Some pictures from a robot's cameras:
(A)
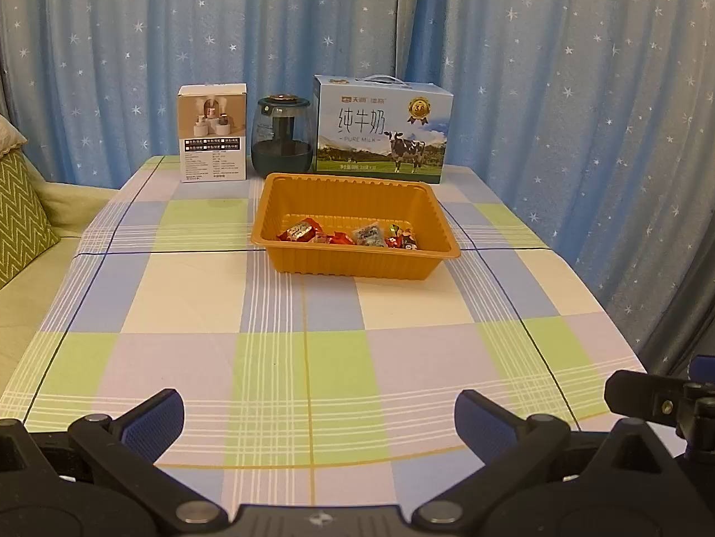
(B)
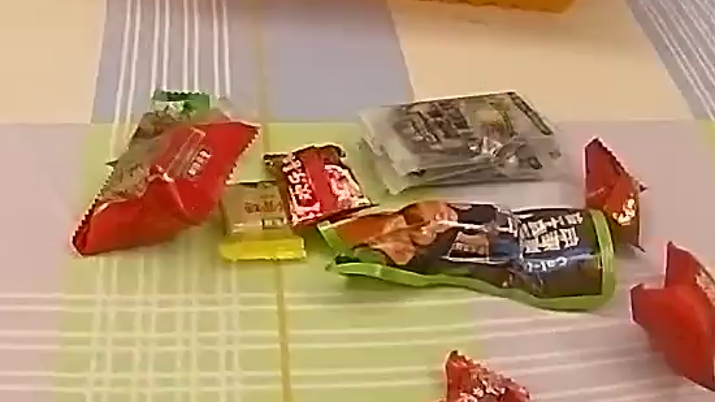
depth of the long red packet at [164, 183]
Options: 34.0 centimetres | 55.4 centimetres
34.0 centimetres
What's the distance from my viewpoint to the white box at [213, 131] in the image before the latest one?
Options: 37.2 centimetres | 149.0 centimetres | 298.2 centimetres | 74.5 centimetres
74.5 centimetres
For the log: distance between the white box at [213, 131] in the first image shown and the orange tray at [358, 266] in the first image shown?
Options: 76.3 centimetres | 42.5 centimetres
42.5 centimetres
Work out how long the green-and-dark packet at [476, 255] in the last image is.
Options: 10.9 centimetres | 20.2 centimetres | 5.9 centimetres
10.9 centimetres
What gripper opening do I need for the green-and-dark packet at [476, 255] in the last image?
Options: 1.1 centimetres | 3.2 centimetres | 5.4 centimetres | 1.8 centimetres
3.2 centimetres
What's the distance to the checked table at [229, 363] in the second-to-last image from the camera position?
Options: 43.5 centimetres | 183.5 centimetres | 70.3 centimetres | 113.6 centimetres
43.5 centimetres
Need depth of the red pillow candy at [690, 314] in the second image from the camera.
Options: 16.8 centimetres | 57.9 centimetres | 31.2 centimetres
31.2 centimetres
